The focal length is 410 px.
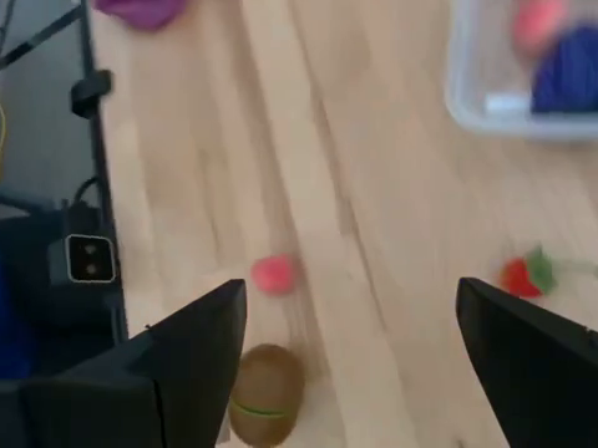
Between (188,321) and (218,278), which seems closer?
(188,321)

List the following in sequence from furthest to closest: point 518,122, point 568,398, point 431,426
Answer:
point 431,426 > point 518,122 > point 568,398

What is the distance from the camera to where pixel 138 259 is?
37.5 centimetres

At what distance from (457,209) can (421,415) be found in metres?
0.136

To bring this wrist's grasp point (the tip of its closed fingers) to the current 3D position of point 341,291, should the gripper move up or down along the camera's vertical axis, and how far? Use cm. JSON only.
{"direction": "down", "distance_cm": 3.0}

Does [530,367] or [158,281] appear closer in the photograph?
[530,367]

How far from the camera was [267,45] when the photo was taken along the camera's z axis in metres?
0.348

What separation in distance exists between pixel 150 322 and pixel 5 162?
2103 mm

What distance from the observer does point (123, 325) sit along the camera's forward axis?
14.66 inches

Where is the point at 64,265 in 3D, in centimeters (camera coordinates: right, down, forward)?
(-19.6, 3.5, 34.1)

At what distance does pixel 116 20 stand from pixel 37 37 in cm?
207.3

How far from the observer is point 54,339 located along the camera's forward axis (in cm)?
73.8

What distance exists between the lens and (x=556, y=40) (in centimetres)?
22.5

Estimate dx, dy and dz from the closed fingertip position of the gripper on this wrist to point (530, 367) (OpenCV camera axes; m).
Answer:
(0.029, 0.008, -0.036)

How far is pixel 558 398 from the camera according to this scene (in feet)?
0.217

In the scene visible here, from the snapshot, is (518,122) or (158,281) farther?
(158,281)

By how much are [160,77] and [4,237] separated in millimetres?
634

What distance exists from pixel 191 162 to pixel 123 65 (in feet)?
0.497

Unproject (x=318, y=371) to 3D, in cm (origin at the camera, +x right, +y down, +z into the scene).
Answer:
(1.4, 10.6, 28.8)

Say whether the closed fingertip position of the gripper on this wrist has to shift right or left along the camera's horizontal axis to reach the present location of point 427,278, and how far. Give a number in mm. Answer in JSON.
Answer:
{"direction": "right", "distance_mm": 72}

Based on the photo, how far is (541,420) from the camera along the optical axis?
7.1cm

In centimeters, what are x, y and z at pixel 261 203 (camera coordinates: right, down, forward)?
(-3.1, -1.7, 32.8)

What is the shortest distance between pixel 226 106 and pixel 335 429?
0.275m

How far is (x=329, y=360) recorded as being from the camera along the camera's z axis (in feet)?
0.939

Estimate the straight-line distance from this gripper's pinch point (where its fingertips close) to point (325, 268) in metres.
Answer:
0.188

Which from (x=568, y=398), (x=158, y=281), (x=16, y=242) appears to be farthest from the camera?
(x=16, y=242)

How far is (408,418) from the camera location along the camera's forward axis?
0.848 ft
